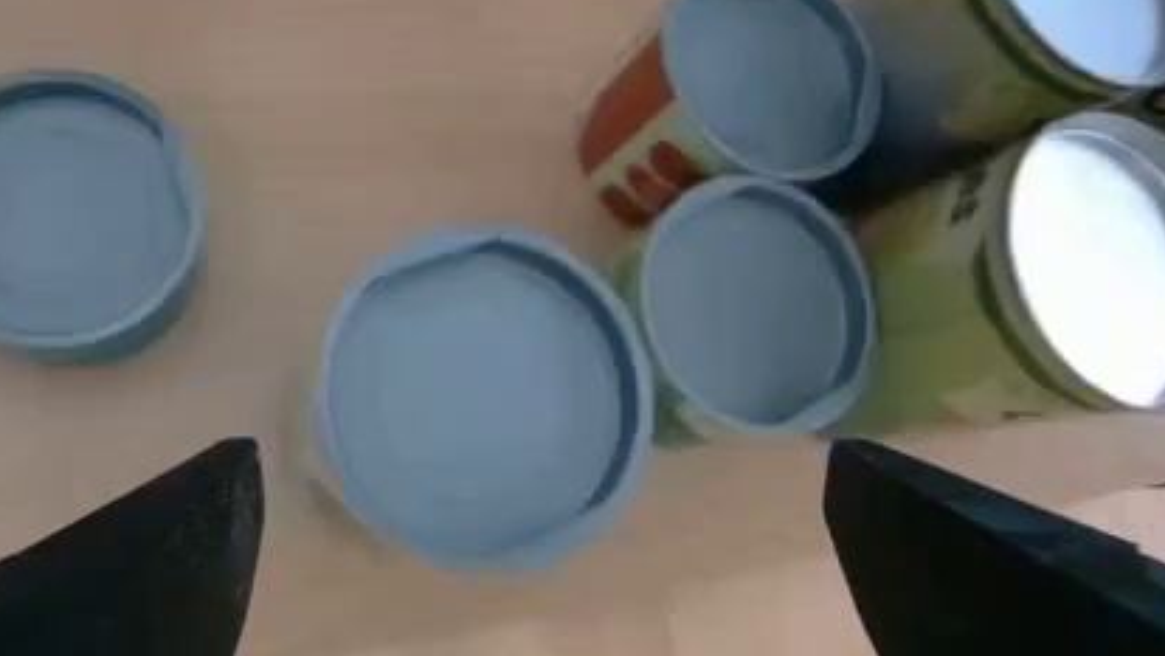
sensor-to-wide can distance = 0.169m
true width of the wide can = 0.062m
